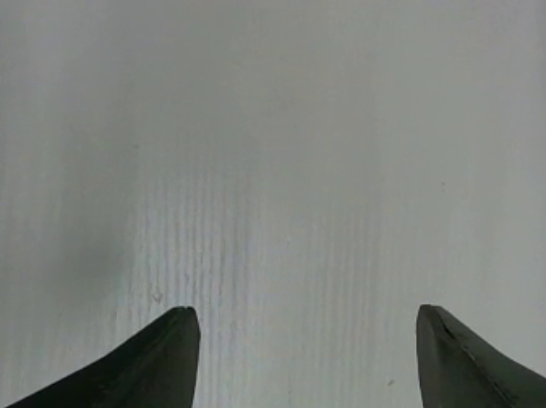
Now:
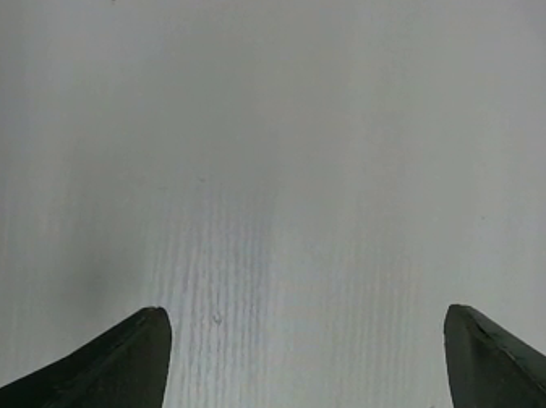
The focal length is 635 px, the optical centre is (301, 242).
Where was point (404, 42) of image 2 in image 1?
out of view
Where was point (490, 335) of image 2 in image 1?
on the gripper
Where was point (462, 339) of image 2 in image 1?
on the gripper
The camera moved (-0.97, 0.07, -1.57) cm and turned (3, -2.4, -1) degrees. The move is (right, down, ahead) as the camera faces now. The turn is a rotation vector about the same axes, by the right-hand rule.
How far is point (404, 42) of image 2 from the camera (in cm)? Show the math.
Match in image 1: out of view, so can't triangulate
Depth ≈ 27.0 cm
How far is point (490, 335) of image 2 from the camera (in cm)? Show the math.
Match in image 1: it moves with the camera, so can't triangulate
Depth ≈ 11.9 cm
